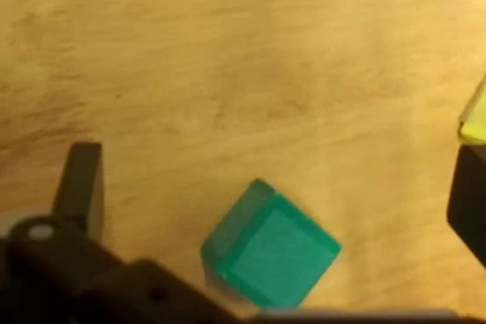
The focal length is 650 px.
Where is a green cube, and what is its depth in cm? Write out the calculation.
Pixel: (281, 250)
Opposite edges: (221, 219), (312, 289)
Size in pixels = sqrt((312 - 221)^2 + (289 - 219)^2) = 115 px
Real size: about 3.7 cm
Depth = focal length * real size / size in pixels = 650 * 3.7 / 115 = 20.9 cm
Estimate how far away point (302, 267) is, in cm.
20.6
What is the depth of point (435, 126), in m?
0.24
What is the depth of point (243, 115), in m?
0.23
